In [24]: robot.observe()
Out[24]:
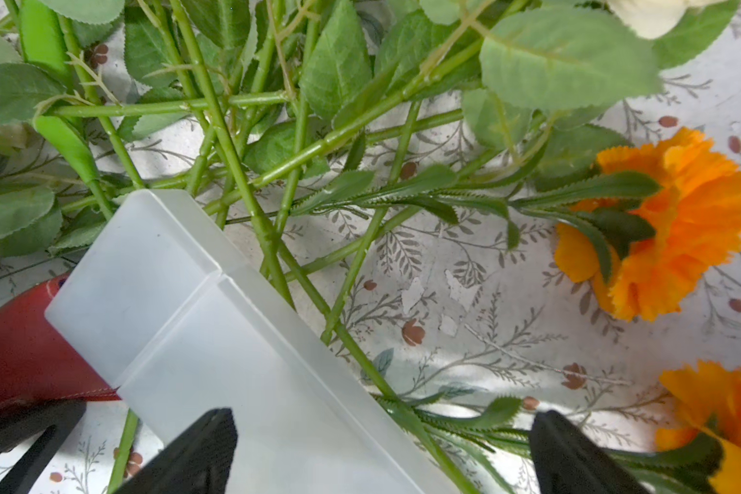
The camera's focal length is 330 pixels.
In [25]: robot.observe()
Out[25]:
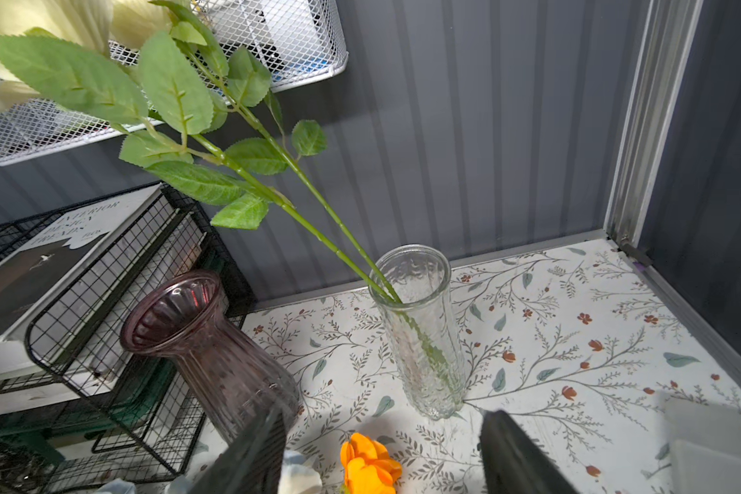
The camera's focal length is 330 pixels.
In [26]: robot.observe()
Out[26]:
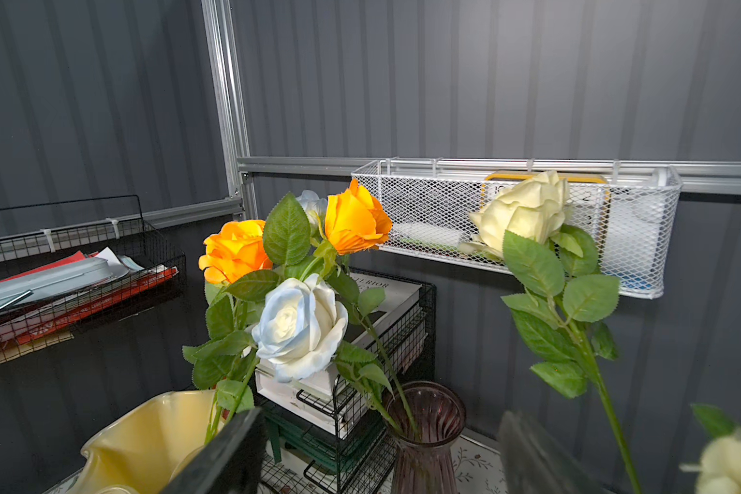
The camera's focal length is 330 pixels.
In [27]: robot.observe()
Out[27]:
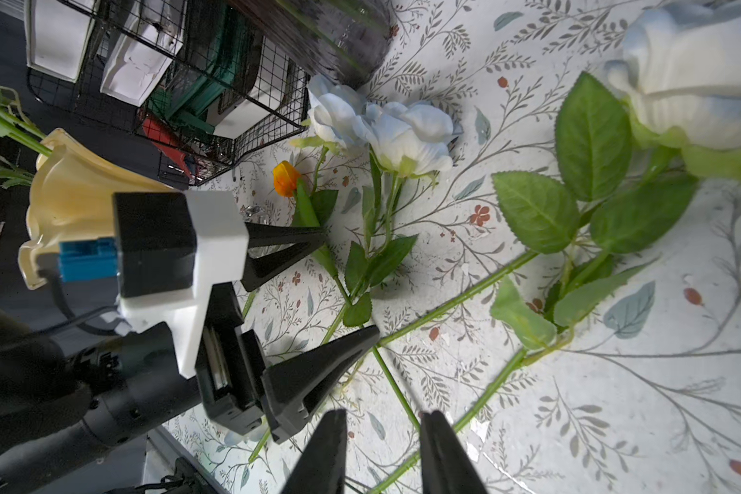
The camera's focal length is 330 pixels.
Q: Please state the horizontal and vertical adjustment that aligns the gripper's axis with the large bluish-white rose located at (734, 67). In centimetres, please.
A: Right 13.5 centimeters / up 8.8 centimeters.
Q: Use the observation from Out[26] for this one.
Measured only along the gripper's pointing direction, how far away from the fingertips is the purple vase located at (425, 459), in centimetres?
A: 14.7 centimeters.
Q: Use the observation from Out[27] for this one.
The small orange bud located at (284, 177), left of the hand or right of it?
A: Left.
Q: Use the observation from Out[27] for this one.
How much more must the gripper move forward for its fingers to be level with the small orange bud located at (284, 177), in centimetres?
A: 31.9 centimeters.
